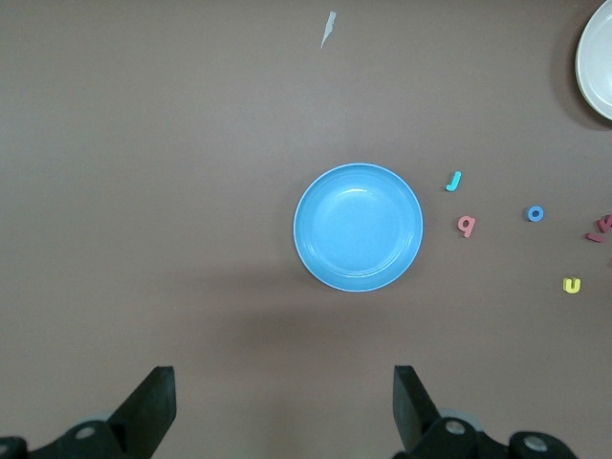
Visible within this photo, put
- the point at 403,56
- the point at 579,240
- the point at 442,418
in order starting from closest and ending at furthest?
the point at 442,418 → the point at 403,56 → the point at 579,240

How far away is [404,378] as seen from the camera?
136mm

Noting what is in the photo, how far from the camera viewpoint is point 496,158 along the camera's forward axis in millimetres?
578

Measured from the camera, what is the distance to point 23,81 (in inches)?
21.80

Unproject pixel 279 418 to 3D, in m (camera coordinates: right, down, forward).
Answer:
(-0.050, 0.316, 0.632)

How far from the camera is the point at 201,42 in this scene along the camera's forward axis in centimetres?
54.9

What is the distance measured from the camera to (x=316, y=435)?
63.7 centimetres

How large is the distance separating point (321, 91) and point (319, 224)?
0.664 ft

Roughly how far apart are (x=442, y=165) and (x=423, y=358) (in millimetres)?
318

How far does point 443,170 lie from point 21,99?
0.655m

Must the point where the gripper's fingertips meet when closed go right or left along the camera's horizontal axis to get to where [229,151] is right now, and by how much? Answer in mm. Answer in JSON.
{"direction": "left", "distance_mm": 113}

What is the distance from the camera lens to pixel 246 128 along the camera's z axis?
56.7 cm

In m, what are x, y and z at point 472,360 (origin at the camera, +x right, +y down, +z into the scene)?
(0.277, 0.213, 0.622)

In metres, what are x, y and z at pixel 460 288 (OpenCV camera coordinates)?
(0.248, 0.090, 0.605)

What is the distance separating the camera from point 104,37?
546 millimetres

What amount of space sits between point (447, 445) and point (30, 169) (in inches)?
26.99

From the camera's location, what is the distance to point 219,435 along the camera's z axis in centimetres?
63.5

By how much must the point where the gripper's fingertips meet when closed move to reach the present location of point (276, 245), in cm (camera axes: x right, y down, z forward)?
(-4.1, -4.4, 42.8)

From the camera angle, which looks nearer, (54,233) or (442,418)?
(442,418)

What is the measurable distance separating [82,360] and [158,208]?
0.947ft

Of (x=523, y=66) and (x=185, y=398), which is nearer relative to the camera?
(x=523, y=66)

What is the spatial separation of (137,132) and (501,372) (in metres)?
0.712

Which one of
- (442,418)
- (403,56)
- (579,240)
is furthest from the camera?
(579,240)

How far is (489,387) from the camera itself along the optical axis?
2.063 ft

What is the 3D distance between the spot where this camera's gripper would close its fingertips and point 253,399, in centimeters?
51.8

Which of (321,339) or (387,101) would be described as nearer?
(387,101)

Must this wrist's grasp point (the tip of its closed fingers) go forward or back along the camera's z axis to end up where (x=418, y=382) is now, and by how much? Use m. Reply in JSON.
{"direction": "back", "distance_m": 0.032}
